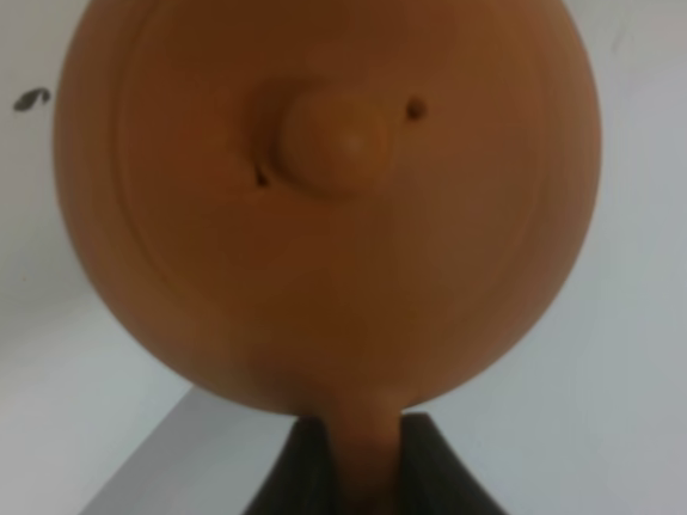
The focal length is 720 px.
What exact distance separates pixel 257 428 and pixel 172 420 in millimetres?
48

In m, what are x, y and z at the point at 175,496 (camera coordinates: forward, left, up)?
(0.383, 0.090, -0.128)

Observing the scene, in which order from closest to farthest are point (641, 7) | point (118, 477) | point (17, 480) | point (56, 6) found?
point (56, 6), point (17, 480), point (118, 477), point (641, 7)

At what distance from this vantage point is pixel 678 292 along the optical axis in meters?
0.381

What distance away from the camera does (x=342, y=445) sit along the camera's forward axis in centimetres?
10.4

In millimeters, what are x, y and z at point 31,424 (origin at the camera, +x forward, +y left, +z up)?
(263, 114, -61)

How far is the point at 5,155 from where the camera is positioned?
7.00 inches

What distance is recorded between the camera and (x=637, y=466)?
1.245 feet

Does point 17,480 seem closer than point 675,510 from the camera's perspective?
Yes

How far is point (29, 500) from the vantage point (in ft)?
0.974

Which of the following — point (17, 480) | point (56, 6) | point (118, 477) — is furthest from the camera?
point (118, 477)

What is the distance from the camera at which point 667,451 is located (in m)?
0.380

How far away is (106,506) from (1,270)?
20.6 cm

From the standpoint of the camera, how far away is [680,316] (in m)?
0.381

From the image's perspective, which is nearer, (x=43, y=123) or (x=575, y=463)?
(x=43, y=123)

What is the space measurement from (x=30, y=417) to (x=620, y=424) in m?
0.285

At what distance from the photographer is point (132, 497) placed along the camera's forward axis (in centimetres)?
38.1

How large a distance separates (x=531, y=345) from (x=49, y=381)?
0.238m

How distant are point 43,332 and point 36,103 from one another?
0.089 metres

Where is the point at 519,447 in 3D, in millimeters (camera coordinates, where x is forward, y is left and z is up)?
(377, -91, -99)

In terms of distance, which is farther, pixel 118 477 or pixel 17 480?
pixel 118 477

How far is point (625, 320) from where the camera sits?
0.381 m

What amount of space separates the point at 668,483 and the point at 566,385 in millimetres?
72
